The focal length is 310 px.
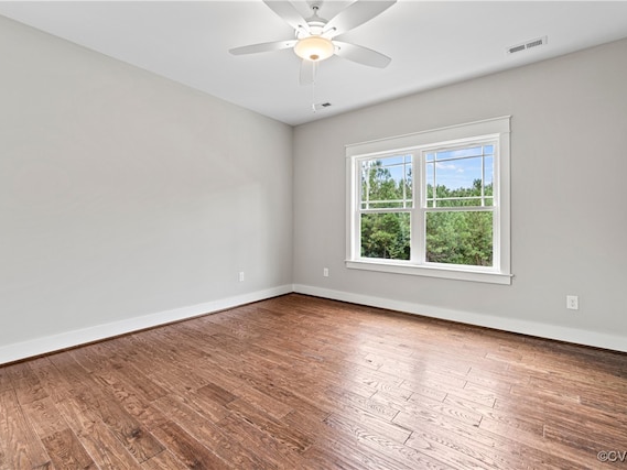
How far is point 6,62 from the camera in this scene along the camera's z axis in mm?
2508

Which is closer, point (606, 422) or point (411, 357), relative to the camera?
point (606, 422)

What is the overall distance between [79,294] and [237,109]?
2.93 metres

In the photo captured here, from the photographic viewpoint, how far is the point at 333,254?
15.6 ft

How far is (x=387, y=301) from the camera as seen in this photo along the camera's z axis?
4.19m

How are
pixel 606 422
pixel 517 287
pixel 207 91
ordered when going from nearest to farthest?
pixel 606 422 < pixel 517 287 < pixel 207 91

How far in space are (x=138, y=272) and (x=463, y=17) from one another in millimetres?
3811

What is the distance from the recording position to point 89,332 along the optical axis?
2.95 metres

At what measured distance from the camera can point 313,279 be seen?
16.4 feet

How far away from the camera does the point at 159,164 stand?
3.48m

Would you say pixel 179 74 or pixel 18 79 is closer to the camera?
pixel 18 79

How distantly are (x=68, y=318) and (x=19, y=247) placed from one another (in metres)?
0.75

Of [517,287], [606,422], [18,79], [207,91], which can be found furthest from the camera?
[207,91]

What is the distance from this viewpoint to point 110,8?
2.39 metres

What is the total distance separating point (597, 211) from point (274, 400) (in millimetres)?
3240

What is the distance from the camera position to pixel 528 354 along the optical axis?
8.91 ft

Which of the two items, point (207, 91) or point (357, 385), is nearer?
point (357, 385)

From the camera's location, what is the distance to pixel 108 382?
2.24 meters

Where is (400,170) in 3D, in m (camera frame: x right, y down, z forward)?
(1.18, -0.88, 4.22)

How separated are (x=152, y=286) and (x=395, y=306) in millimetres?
2959

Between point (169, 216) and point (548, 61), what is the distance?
427cm

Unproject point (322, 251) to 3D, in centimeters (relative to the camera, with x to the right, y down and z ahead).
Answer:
(14, 26, 489)

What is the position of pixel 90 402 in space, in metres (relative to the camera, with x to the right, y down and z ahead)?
(-1.42, 1.07, 1.98)
